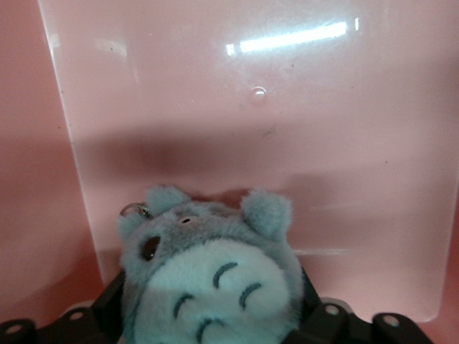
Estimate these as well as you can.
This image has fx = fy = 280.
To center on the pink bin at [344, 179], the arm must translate right.
